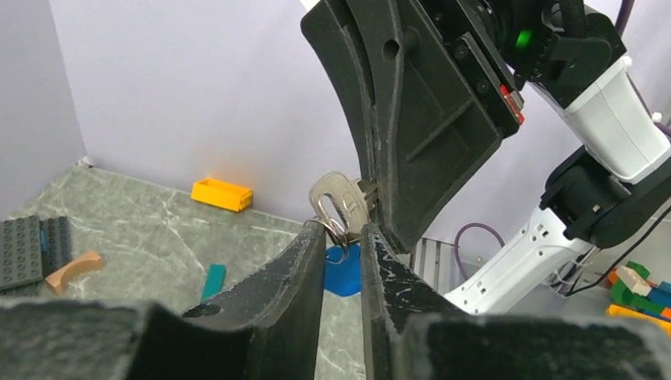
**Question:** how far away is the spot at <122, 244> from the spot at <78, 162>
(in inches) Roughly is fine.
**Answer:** approx. 10 in

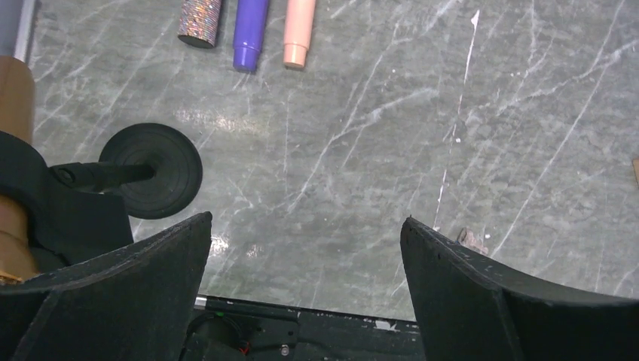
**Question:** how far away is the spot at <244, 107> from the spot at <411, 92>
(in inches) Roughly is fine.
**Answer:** approx. 8 in

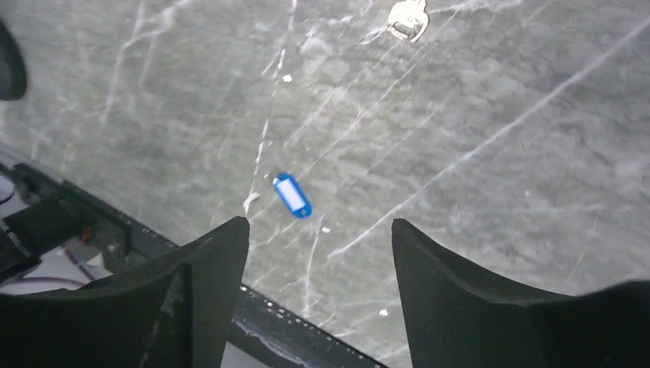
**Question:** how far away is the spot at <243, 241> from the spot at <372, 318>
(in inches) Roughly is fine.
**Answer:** approx. 10 in

